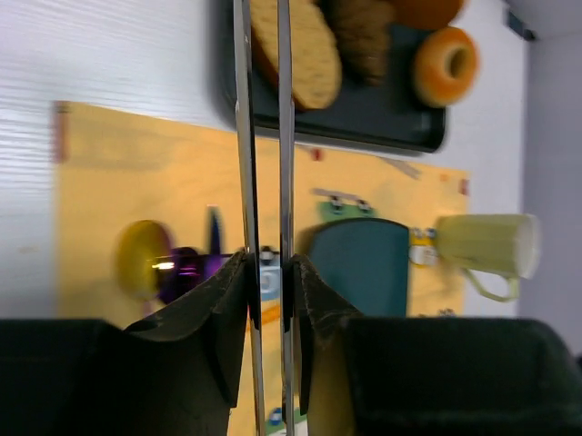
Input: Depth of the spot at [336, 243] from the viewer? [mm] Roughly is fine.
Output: 360 millimeters.
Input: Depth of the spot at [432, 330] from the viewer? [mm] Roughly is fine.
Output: 34 millimeters.
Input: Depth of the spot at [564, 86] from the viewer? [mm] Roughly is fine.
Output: 715 millimeters.
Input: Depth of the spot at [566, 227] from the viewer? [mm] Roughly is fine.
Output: 720 millimeters.
